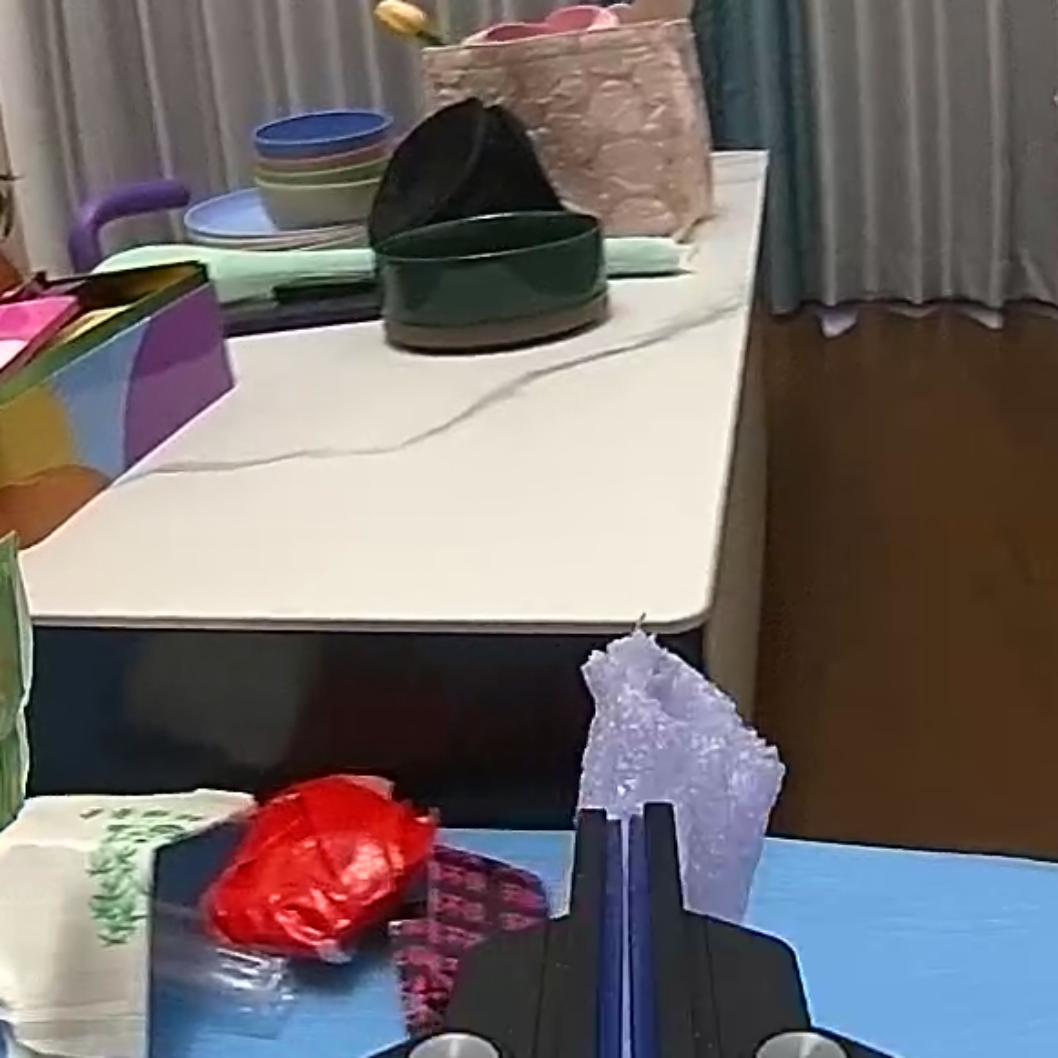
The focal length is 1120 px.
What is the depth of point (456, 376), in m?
0.601
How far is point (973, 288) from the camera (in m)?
2.113
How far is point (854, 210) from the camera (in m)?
2.075
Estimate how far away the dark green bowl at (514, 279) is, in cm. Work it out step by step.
Actual size ≈ 13.4 cm
Edge pixels: (382, 291), (605, 272)
Size in the image = √((605 − 382)² + (291 − 272)²) = 224 px
Depth = focal length × actual size / size in the image = 1120 × 13.4 / 224 = 67.0 cm
